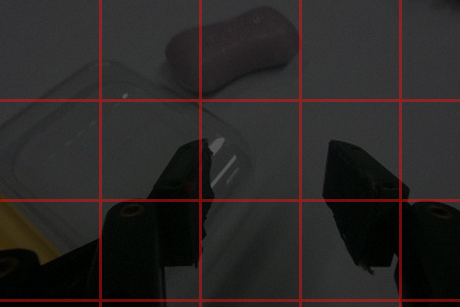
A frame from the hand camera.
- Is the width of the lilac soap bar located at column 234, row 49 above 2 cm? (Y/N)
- Y
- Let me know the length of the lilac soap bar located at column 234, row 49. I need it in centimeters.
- Roughly 9.1 cm
